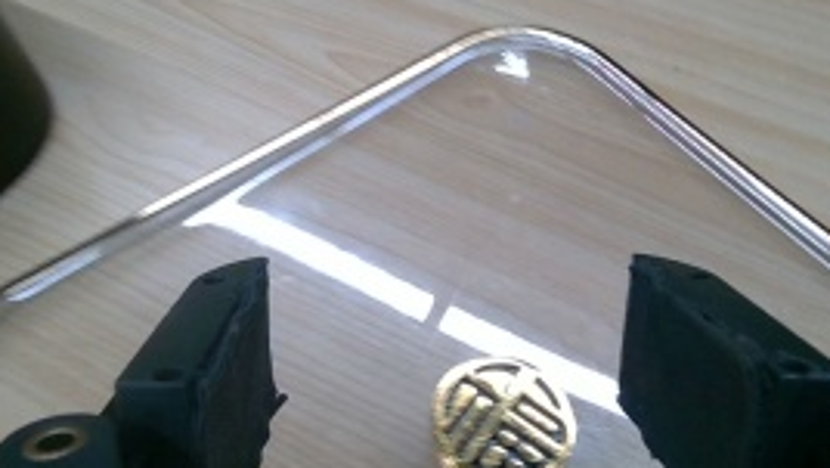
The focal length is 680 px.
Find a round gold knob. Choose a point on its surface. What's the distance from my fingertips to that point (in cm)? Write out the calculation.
Where the fingertips would meet: pixel (445, 296), depth ≈ 11.2 cm
Round gold knob: pixel (506, 419), depth ≈ 15.8 cm
Forward = object depth - fingertip depth = 15.8 - 11.2 = 4.6 cm
Right of the fingertips ≈ 1.8 cm
Down from the fingertips ≈ 3.2 cm
Total distance = √(forward² + right² + down²) = √(4.6² + 1.8² + 3.2²) = 5.9 cm
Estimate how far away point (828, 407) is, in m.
0.068
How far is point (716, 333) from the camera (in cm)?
7.7
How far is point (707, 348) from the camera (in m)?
0.079
